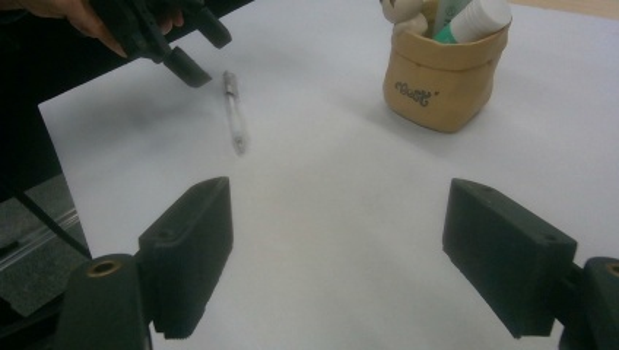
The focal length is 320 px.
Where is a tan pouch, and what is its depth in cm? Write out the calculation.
Position in the image: (437, 86)
Edges: (384, 79), (492, 79)
Apparent span = 492 - 384 = 108 px
Real span ≈ 7.9 cm
Distance = focal length · real span / apparent span = 320 · 7.9 / 108 = 23.4 cm
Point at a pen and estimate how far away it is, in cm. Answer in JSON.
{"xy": [231, 88], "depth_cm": 36.2}
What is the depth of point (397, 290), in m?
0.183
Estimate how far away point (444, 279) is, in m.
0.182
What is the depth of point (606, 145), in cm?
22.1
